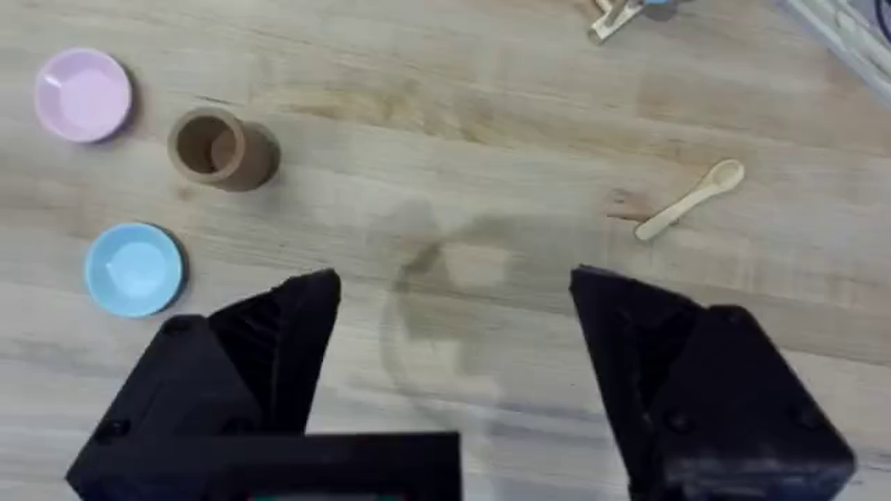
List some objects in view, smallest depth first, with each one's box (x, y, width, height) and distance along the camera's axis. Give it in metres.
- brown wooden cup: [168, 107, 109, 85], 0.419 m
- blue bowl: [84, 223, 100, 94], 0.429 m
- pink bowl: [35, 49, 97, 94], 0.430 m
- wooden spoon: [635, 160, 110, 82], 0.444 m

